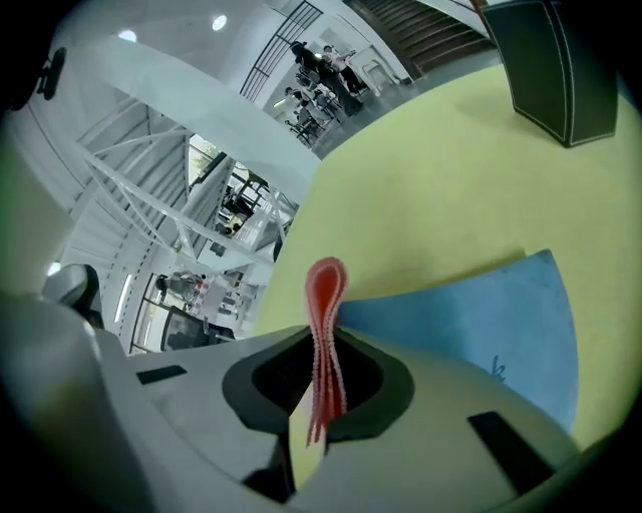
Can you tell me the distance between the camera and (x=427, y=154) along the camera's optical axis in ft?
0.44

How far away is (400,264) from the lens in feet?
0.37

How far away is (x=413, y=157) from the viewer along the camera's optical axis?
14.9cm

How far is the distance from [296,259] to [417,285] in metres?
0.19

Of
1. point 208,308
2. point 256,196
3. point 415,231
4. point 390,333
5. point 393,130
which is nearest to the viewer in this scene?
point 390,333

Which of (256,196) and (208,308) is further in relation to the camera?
(256,196)

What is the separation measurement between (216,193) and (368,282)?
4.636 feet

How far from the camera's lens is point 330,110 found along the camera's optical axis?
133.04 inches

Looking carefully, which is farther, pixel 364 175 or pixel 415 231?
pixel 364 175

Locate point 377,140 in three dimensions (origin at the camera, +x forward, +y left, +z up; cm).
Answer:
(22.9, -9.9, 19.9)

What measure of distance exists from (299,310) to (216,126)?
94.7 centimetres

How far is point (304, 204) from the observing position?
339mm

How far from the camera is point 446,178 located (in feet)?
0.35

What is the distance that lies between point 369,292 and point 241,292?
242.1 cm

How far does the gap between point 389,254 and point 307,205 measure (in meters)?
0.24

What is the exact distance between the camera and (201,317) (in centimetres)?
160.2

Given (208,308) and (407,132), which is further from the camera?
(208,308)

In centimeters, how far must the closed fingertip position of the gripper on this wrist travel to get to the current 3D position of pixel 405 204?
13.5

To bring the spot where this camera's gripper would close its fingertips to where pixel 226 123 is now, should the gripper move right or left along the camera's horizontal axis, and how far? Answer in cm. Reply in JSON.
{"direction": "left", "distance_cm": 47.8}

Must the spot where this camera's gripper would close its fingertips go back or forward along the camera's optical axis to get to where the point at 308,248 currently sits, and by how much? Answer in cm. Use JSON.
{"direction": "forward", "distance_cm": 12.6}

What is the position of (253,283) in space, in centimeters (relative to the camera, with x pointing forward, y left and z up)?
(204.3, 98.3, -44.7)

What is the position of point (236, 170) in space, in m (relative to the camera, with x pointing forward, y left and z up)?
(4.586, 3.026, 2.855)

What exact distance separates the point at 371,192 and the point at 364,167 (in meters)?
0.07

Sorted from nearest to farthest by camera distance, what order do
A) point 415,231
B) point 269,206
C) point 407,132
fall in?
point 415,231, point 407,132, point 269,206

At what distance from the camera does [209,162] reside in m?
4.37

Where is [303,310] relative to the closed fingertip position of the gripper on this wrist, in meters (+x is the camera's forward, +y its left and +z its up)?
(0.069, 0.016, -0.017)

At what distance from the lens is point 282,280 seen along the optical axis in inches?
9.87
